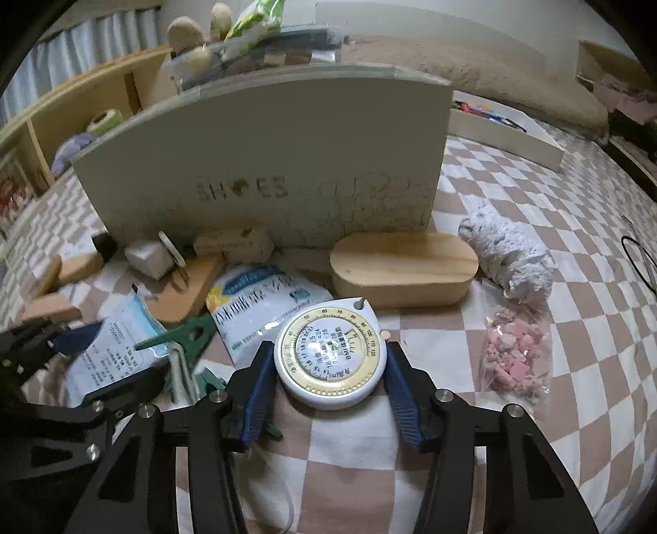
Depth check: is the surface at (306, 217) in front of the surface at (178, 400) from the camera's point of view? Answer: no
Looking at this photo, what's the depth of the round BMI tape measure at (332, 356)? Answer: about 10.6 cm
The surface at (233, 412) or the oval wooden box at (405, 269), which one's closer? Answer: the surface at (233, 412)
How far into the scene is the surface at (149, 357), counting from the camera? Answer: about 11.4 cm
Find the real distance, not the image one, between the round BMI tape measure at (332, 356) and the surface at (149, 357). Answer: about 10.6 cm
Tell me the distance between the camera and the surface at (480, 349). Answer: about 12.0 cm
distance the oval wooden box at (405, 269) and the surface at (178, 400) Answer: about 14.3 cm
